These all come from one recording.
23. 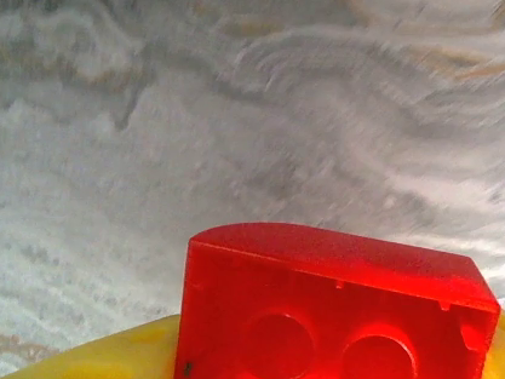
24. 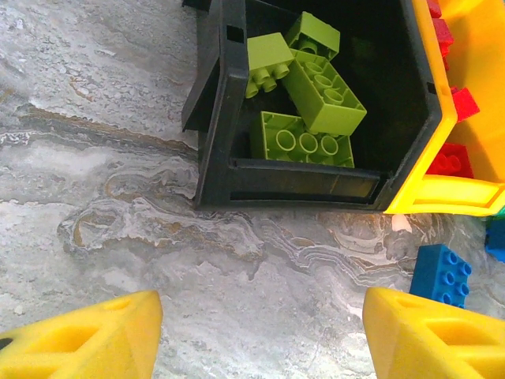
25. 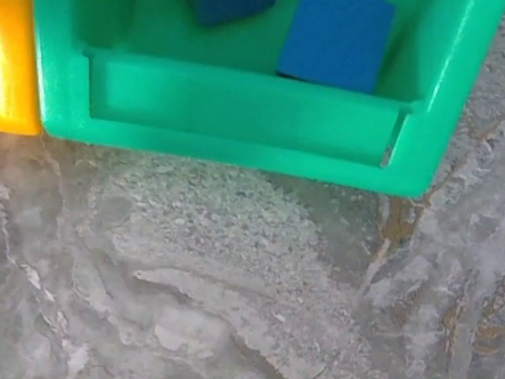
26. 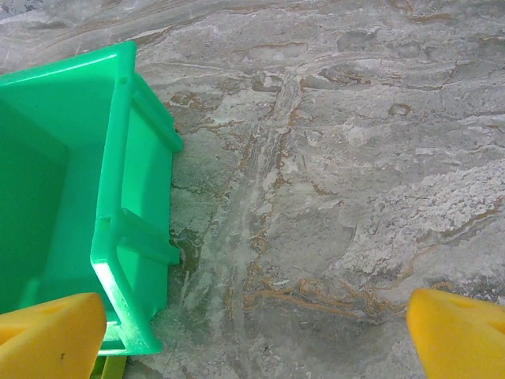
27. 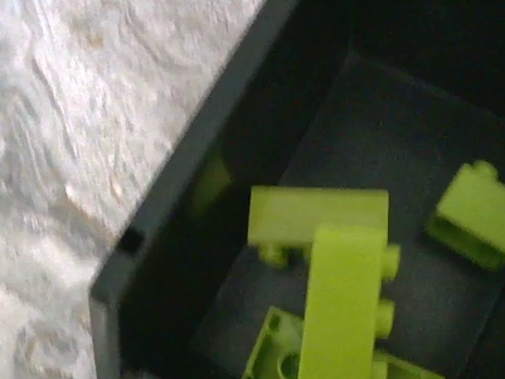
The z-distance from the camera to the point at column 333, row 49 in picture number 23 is 11.7 cm.
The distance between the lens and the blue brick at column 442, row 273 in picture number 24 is 21.8 cm.
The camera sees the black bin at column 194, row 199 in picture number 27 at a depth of 14.1 cm.
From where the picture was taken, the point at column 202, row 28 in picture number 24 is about 20.4 cm away.
